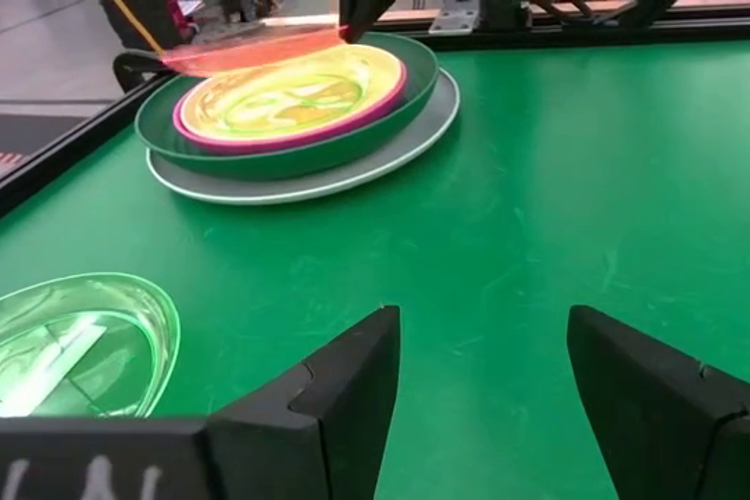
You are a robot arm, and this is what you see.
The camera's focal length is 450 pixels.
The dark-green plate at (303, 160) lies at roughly 0.30 m from the camera.
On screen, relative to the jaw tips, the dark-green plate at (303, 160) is higher.
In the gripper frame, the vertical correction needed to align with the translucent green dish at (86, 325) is 0.07 m down.
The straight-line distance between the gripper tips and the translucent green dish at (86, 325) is 0.25 m.
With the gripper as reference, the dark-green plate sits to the left.
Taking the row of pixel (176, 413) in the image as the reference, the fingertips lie above it.
